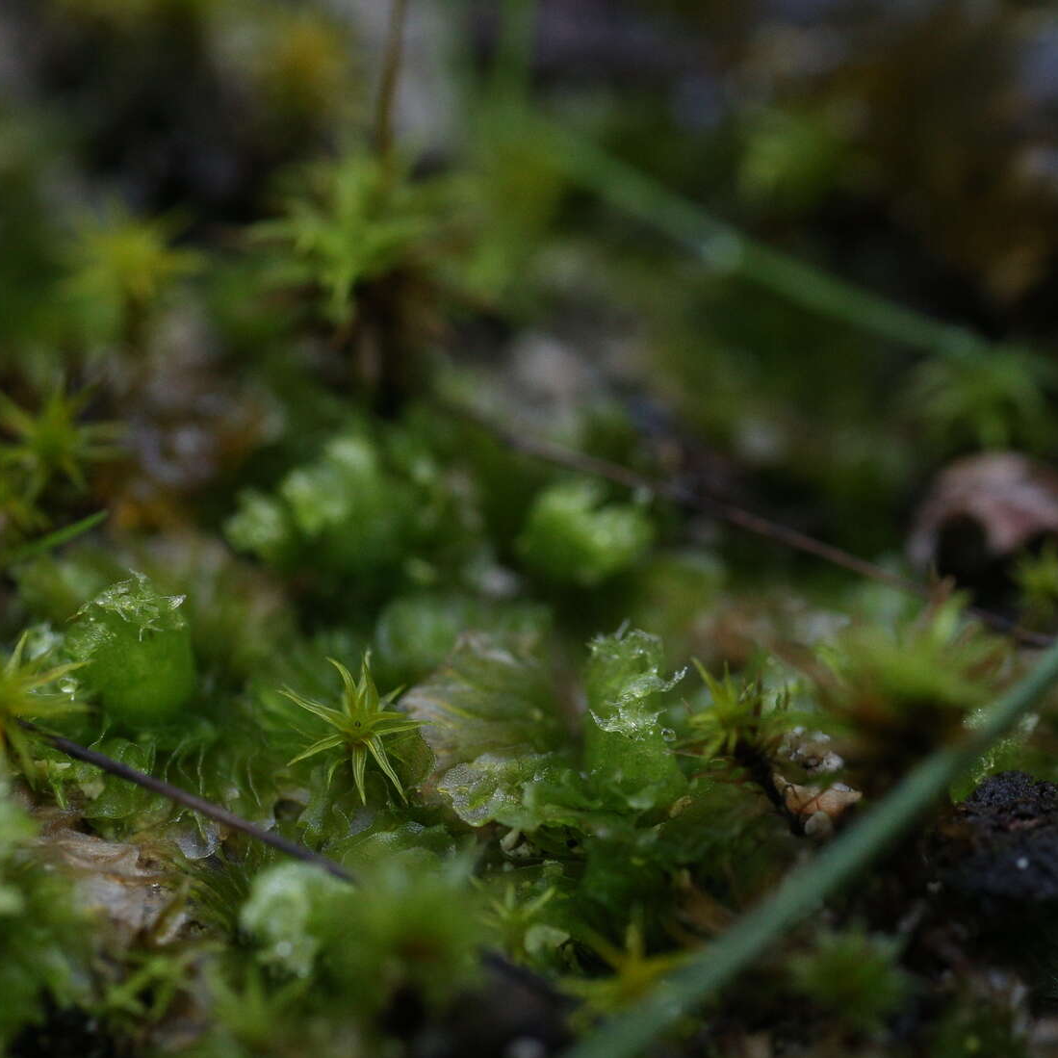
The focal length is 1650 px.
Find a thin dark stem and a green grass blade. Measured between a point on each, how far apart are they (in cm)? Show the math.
Thin dark stem: pixel (840, 560), depth ~ 7.1 cm
Green grass blade: pixel (746, 250), depth ~ 9.0 cm
Gap across the image ~ 1.8 cm
Depth gap = 9.0 - 7.1 = 1.9 cm
Distance = sqrt(gap across the image**2 + depth gap**2) = sqrt(1.8**2 + 1.9**2) = 2.6 cm
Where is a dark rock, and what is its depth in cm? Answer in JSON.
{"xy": [1034, 839], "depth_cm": 5.6}
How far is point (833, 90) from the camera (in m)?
0.092
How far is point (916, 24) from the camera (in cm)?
9.1
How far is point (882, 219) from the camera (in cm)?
9.1
